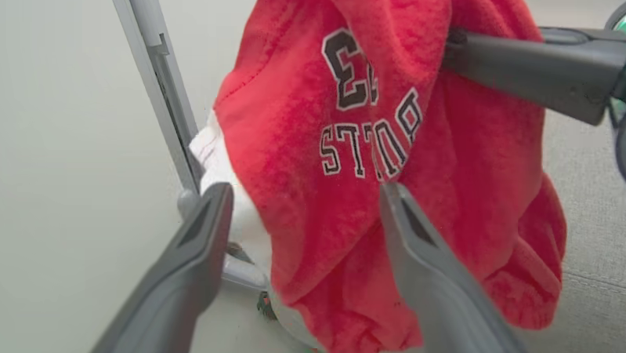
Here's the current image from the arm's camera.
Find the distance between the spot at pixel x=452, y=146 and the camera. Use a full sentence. The spot at pixel x=452, y=146 lies at roughly 16.6 cm from the camera.
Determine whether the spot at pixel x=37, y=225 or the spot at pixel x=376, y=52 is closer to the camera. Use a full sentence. In this photo, of the spot at pixel x=37, y=225 and the spot at pixel x=376, y=52, the one closer to the camera is the spot at pixel x=376, y=52.
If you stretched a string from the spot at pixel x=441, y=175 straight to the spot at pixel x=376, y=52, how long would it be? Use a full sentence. The real-world distance between the spot at pixel x=441, y=175 and the spot at pixel x=376, y=52 is approximately 6.7 cm.
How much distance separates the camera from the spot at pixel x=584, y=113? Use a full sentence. The spot at pixel x=584, y=113 sits 12.6 cm from the camera.
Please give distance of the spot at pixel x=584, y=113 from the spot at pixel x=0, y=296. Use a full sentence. The spot at pixel x=0, y=296 lies at a distance from the spot at pixel x=584, y=113 of about 61.3 cm.
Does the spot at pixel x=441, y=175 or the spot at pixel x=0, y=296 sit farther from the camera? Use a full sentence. Of the spot at pixel x=441, y=175 and the spot at pixel x=0, y=296, the more remote from the camera is the spot at pixel x=0, y=296.
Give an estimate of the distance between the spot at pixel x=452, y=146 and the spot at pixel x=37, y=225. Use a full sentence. Between the spot at pixel x=452, y=146 and the spot at pixel x=37, y=225, the distance is 53.5 cm.
